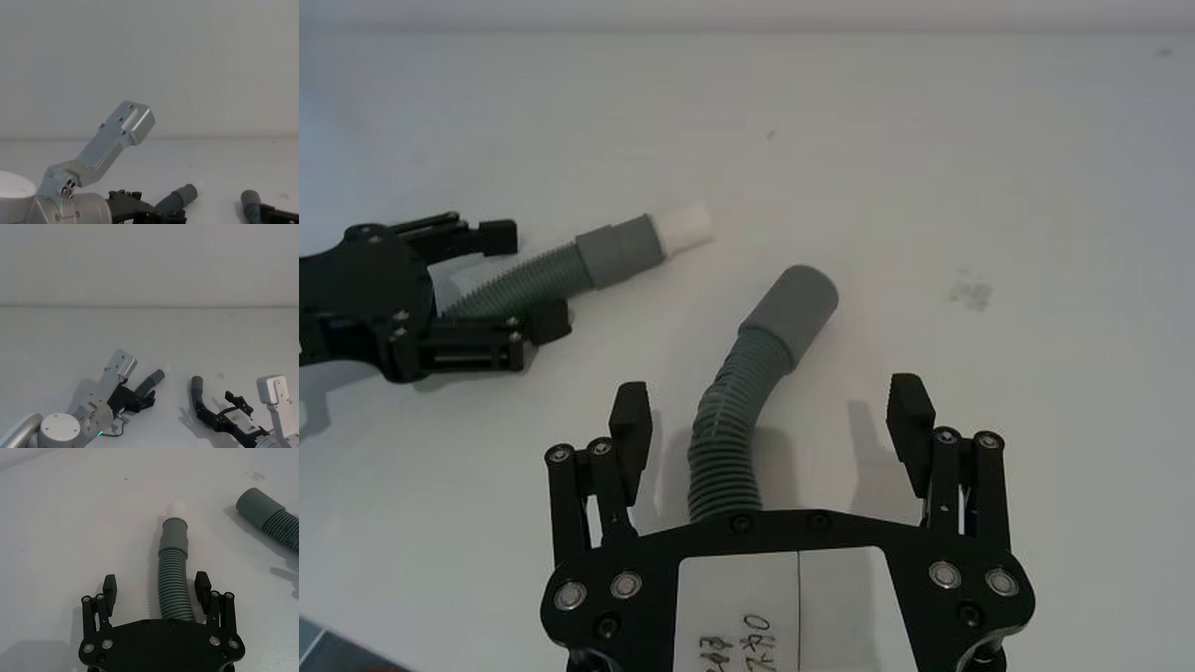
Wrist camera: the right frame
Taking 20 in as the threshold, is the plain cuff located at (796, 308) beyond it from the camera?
Nope

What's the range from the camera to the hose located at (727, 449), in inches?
Approximately 6.2 in

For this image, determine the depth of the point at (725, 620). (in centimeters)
Approximately 9.8 cm

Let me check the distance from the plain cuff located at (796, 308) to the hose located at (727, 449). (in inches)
Approximately 2.4 in

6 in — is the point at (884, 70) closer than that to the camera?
Nope

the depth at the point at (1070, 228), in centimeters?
Approximately 24.6 cm

